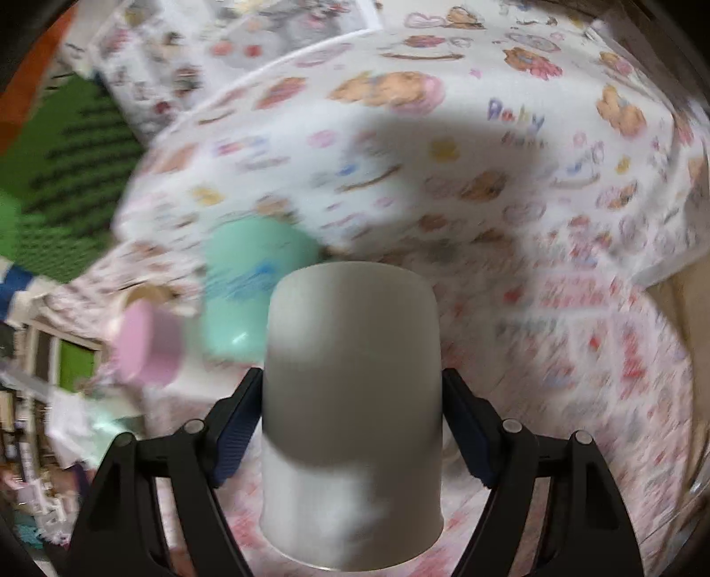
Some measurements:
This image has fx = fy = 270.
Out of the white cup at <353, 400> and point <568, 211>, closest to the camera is the white cup at <353, 400>.
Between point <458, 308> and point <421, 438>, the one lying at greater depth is point <458, 308>.
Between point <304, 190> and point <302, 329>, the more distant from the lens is point <304, 190>.
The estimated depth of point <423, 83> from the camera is 0.103 metres.
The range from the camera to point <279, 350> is 0.097 metres.
